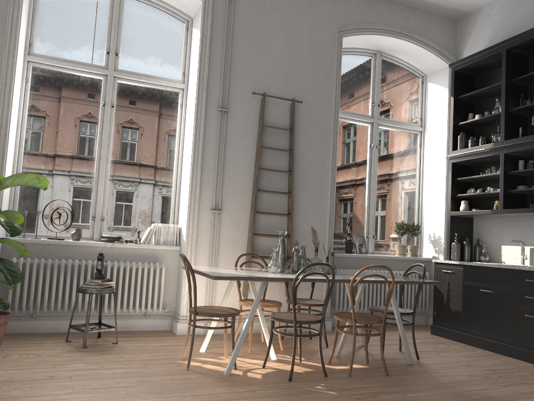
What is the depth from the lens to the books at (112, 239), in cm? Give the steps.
Edges: (100, 239), (124, 239)
True span parallel to the image plane ≈ 26.1 cm
Span in the image = 124 - 100 = 24 px
Focal length ≈ 460 px
Depth = focal length * true span / span in the image = 460 * 26.1 / 24 = 500.2 cm
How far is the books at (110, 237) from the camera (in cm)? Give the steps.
Edges: (100, 237), (123, 238)
True span parallel to the image plane ≈ 25.4 cm
Span in the image = sqrt((123 - 100)^2 + (238 - 237)^2) = 23 px
Depth = focal length * true span / span in the image = 460 * 25.4 / 23 = 508.0 cm
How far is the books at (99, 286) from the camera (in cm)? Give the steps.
Edges: (81, 286), (114, 286)
True span parallel to the image plane ≈ 32.1 cm
Span in the image = 114 - 81 = 33 px
Depth = focal length * true span / span in the image = 460 * 32.1 / 33 = 447.5 cm
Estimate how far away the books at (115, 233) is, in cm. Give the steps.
Edges: (102, 233), (126, 234)
True span parallel to the image plane ≈ 26.3 cm
Span in the image = sqrt((126 - 102)^2 + (234 - 233)^2) = 24 px
Depth = focal length * true span / span in the image = 460 * 26.3 / 24 = 504.1 cm
